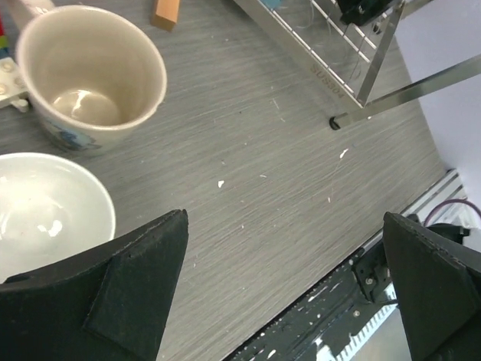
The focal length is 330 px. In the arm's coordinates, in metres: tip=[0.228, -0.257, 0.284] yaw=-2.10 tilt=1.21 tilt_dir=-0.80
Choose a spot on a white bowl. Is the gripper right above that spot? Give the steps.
White bowl: at (26, 214)
Spot straight below the gripper: (144, 245)
Error right in the image ≈ -0.108 m
Error up in the image ≈ 0.022 m
Image right, in the arm's axes = (cos(yaw), sin(yaw)) = (cos(-2.10), sin(-2.10)) = (-0.505, -0.863)
Image up, in the arm's axes = (-sin(yaw), cos(yaw)) = (0.863, -0.505)
Move = error right * image right + error up * image up = -0.108 * (-0.505, -0.863) + 0.022 * (0.863, -0.505) = (0.074, 0.082) m
Target = tip + move = (0.228, -0.257) + (0.074, 0.082) = (0.302, -0.175) m
Length of the move = sqrt(0.074^2 + 0.082^2) = 0.110 m
Lined up (within 0.02 m)? 0.110 >= 0.02, so no
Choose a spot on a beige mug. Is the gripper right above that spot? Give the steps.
Beige mug: at (88, 70)
Spot straight below the gripper: (144, 245)
Error right in the image ≈ -0.080 m
Error up in the image ≈ 0.153 m
Image right, in the arm's axes = (cos(yaw), sin(yaw)) = (cos(-2.10), sin(-2.10)) = (-0.505, -0.863)
Image up, in the arm's axes = (-sin(yaw), cos(yaw)) = (0.863, -0.505)
Move = error right * image right + error up * image up = -0.080 * (-0.505, -0.863) + 0.153 * (0.863, -0.505) = (0.172, -0.008) m
Target = tip + move = (0.228, -0.257) + (0.172, -0.008) = (0.400, -0.265) m
Length of the move = sqrt(0.172^2 + (-0.008)^2) = 0.172 m
Lined up (within 0.02 m)? 0.172 >= 0.02, so no
